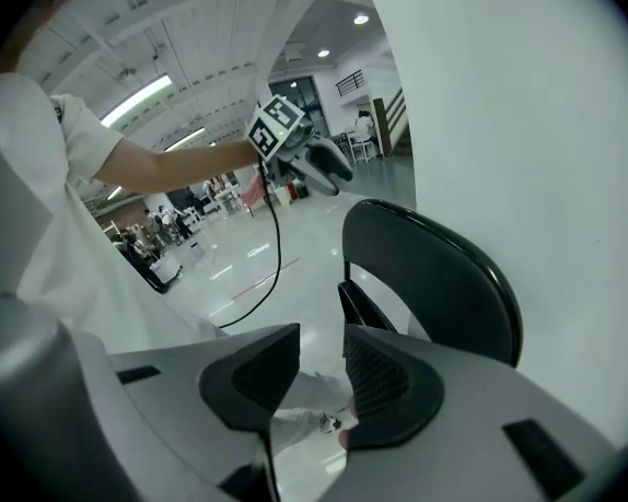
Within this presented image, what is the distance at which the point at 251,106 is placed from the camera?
3734 millimetres

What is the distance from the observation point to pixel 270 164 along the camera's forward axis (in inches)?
10.43

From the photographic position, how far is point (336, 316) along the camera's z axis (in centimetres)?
116.1

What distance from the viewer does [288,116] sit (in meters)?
0.212

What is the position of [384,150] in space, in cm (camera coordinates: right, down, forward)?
(154.7, -223.0, 311.6)

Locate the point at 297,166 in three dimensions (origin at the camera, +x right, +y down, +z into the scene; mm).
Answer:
(-29, -139, 254)

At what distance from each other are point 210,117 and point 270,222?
11.757 feet

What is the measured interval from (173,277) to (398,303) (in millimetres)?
3731

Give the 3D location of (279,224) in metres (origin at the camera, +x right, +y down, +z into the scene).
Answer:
(-0.603, -0.455, 2.839)

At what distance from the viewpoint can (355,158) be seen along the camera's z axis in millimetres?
3488

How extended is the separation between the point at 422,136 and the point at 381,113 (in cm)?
390.8

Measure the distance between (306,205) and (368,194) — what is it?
149.2 cm

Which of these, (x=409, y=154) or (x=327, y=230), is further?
(x=409, y=154)

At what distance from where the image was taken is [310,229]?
233.5 centimetres

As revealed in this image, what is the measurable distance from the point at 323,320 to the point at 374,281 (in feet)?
1.665

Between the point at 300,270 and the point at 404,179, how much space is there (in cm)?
179.6

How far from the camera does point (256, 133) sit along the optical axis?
223mm

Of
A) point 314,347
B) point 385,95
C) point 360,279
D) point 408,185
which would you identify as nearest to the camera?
point 314,347

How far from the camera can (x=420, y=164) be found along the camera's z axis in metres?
0.162

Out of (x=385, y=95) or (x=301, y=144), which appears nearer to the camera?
(x=301, y=144)

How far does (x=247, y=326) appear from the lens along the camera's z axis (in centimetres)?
135.3

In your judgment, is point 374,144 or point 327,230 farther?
point 374,144

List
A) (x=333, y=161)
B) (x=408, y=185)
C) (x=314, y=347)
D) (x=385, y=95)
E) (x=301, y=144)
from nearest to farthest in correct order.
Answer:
(x=301, y=144) → (x=333, y=161) → (x=314, y=347) → (x=408, y=185) → (x=385, y=95)
